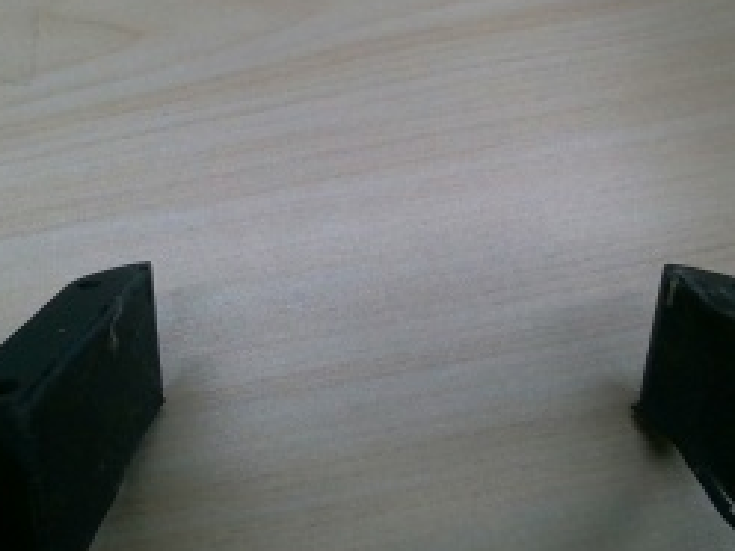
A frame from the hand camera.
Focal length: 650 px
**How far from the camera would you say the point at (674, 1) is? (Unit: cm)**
About 14.5 centimeters

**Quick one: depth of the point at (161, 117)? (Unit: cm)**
About 12.7 centimeters

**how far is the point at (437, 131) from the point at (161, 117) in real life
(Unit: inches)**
About 2.2 inches

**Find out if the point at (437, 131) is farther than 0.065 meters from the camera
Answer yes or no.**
Yes

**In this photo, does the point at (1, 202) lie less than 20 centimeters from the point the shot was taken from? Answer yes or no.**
Yes

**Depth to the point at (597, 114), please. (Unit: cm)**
About 12.8 centimeters

